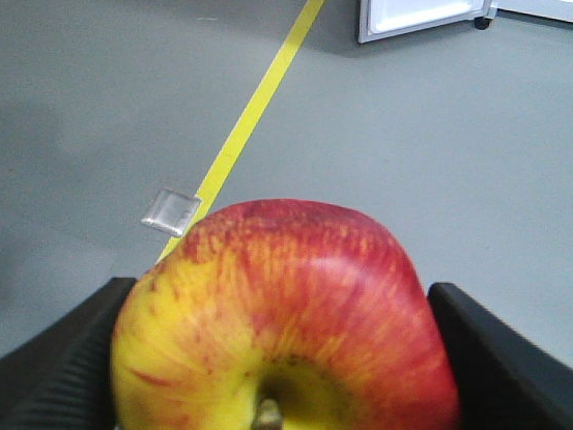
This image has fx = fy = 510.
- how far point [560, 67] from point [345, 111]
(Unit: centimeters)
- Around 60.8 centimeters.
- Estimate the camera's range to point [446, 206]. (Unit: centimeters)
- 123.7 centimeters or so.
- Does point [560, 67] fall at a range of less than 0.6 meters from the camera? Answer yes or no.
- no
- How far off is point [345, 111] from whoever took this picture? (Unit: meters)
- About 1.409 meters from the camera.
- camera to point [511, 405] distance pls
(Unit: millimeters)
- About 88 millimeters.
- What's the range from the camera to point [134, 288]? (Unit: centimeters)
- Somewhere near 11.4 centimeters.
